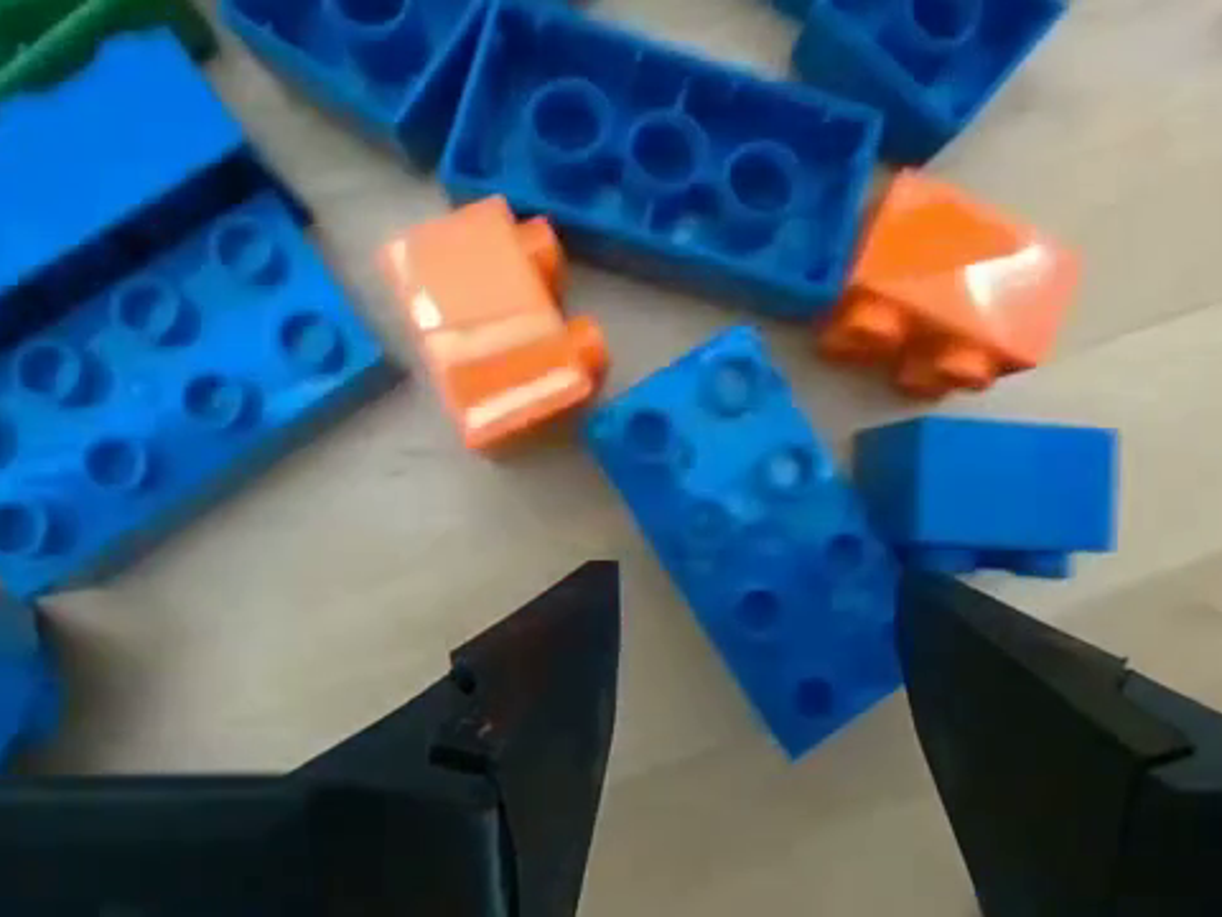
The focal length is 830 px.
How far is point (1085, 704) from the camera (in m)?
0.067
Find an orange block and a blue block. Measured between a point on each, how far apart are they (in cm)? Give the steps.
Orange block: pixel (961, 289), depth ≈ 12.5 cm
Blue block: pixel (706, 447), depth ≈ 13.1 cm
Gap across the image ≈ 4.5 cm
Depth gap = 13.1 - 12.5 = 0.6 cm
Straight-line distance = √(gap across the image² + depth gap²) = √(4.5² + 0.6²) = 4.5 cm
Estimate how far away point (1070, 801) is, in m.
0.067
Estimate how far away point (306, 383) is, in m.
0.123
